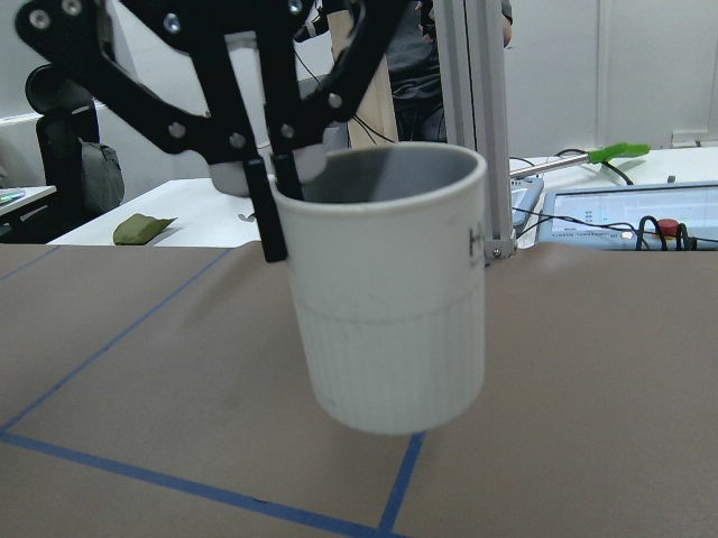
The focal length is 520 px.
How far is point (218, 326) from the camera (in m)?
0.60
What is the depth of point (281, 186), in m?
0.21
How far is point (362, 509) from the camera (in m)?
0.35
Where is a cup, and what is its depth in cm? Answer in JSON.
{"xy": [383, 234], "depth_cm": 19.5}
